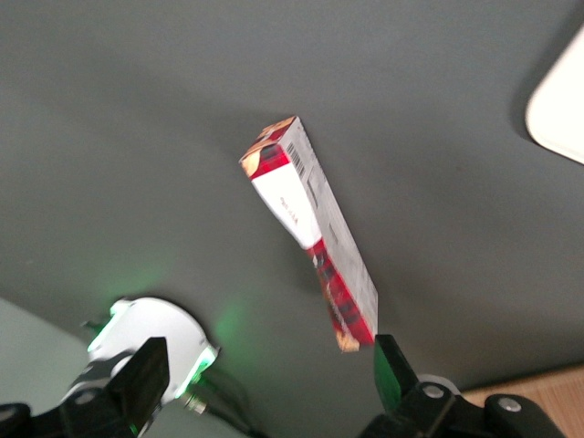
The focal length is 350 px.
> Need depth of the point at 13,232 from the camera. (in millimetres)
558mm
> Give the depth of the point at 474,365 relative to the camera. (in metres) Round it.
0.46m
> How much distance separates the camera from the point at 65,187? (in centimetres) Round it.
47cm
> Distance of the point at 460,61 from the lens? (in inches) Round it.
11in
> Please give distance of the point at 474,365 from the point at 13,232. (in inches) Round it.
28in
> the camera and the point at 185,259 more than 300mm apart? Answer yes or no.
yes
